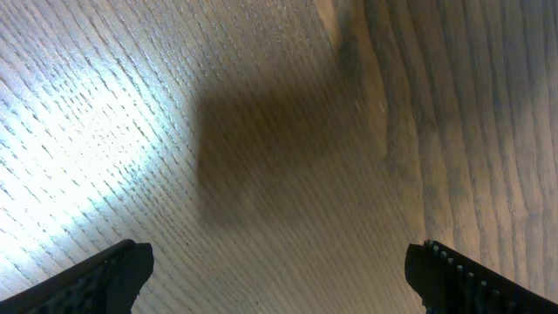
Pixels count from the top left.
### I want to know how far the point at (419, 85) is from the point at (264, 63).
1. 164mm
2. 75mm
2

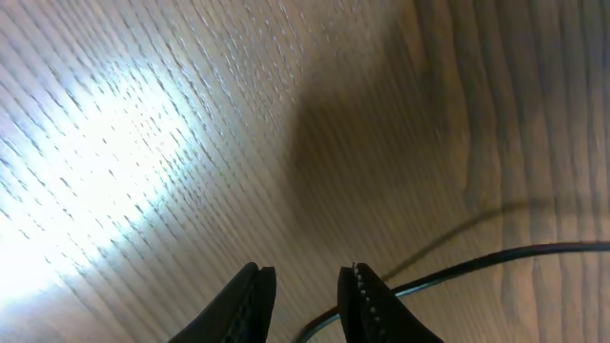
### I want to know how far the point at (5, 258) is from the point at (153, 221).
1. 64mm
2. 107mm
1

